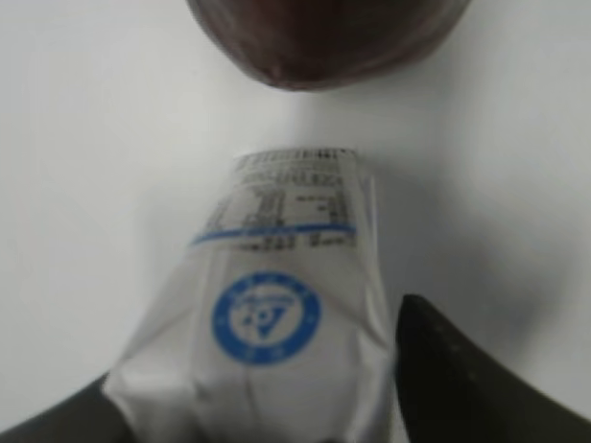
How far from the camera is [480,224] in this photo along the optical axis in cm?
13.1

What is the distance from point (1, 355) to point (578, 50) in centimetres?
19.2

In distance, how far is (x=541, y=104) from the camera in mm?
119

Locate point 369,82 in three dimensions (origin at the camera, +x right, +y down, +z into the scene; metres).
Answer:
(0.019, -0.036, 0.121)

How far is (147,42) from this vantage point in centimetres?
12.2

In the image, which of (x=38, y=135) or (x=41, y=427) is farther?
(x=38, y=135)

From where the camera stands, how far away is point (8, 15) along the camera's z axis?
12.2 cm

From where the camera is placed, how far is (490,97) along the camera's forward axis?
11.9 centimetres

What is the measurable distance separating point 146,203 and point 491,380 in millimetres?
100

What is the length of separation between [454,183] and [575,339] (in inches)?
2.39

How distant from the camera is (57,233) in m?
0.14

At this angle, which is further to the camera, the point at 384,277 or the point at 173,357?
the point at 384,277

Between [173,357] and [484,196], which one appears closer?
[173,357]

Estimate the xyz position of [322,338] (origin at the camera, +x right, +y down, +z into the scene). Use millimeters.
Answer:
(4, 17, 69)

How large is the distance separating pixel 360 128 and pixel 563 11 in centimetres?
5.5

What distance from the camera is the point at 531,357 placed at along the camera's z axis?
0.14 metres

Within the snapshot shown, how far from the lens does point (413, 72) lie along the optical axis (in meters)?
0.12
